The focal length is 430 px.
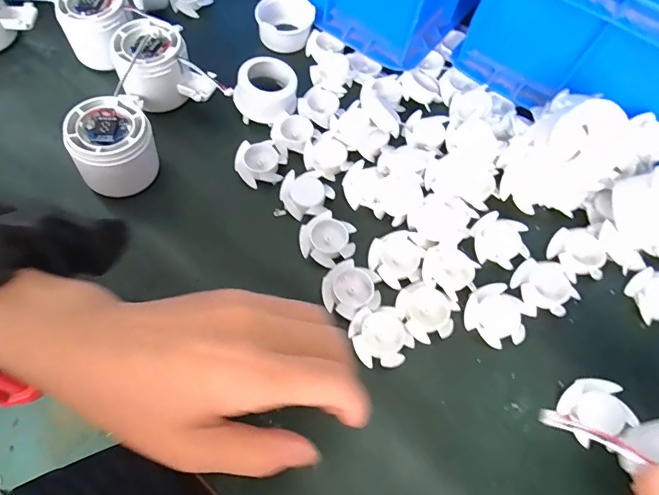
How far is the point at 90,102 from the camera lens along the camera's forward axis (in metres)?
0.291

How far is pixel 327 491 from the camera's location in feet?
0.825

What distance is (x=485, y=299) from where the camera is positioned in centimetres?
30.8

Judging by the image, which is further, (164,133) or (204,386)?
(164,133)

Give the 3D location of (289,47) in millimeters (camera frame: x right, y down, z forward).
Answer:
(-39, -187, 398)

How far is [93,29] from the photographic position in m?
0.336

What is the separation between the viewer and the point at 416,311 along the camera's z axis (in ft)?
0.990

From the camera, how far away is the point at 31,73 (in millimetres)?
368

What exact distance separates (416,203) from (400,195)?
13 millimetres

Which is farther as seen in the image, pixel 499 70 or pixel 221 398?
pixel 499 70

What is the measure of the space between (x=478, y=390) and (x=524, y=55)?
10.83 inches

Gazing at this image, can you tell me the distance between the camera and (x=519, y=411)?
28.8cm

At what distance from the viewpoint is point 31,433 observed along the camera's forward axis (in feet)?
2.857

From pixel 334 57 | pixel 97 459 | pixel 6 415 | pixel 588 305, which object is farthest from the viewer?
pixel 6 415

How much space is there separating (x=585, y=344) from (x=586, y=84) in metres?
0.199

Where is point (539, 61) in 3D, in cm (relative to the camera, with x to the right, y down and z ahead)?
(17.2, -15.3, 37.1)

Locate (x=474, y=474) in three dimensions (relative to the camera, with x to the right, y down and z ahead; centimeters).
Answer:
(8.6, 13.6, 26.6)

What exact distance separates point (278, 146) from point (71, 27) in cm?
19.8

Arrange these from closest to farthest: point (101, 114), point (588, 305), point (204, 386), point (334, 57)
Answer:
point (204, 386) → point (101, 114) → point (588, 305) → point (334, 57)

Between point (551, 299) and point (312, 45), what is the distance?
299 mm

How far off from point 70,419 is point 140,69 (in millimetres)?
886

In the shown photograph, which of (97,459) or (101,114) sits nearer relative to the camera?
(101,114)

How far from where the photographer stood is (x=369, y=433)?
26.6cm
